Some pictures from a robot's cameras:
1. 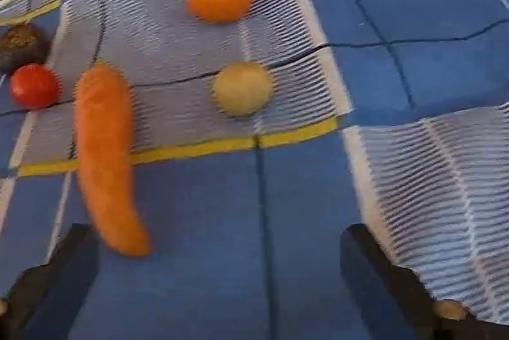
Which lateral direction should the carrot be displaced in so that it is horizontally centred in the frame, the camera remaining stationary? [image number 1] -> Right
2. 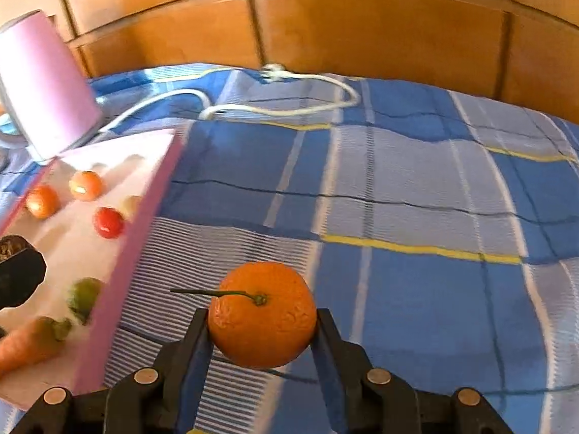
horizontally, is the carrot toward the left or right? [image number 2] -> Left
